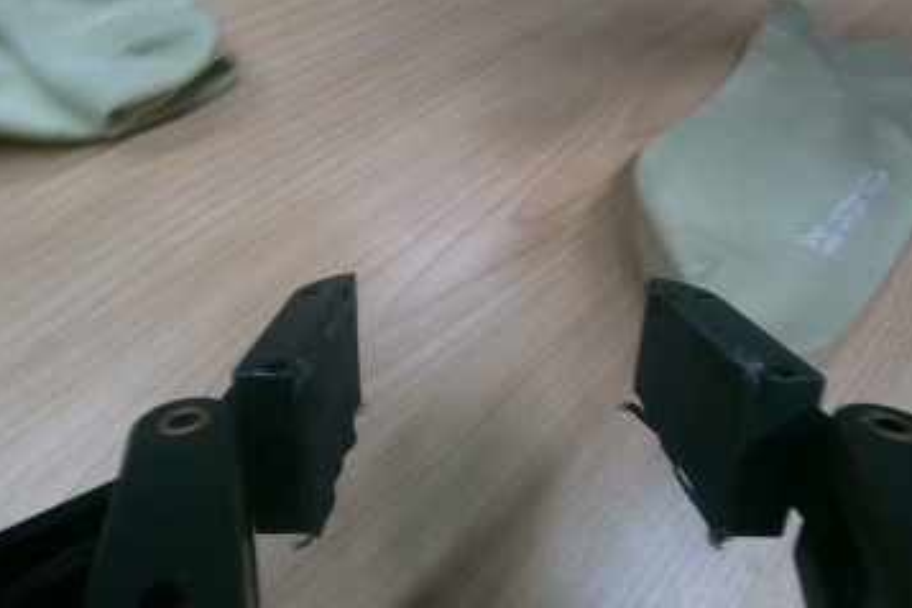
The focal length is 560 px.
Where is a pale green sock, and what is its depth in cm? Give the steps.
Position in the image: (785, 182)
Edge pixels: (703, 105), (894, 258)
Apparent size = sqrt((894 - 703)^2 + (258 - 105)^2) = 245 px
Actual size: about 7.8 cm
Depth = focal length * actual size / apparent size = 560 * 7.8 / 245 = 17.8 cm
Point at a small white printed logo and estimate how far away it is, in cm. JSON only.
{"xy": [823, 238], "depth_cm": 16.7}
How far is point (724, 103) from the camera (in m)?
0.20
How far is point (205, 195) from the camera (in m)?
0.15
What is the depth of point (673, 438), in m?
0.09
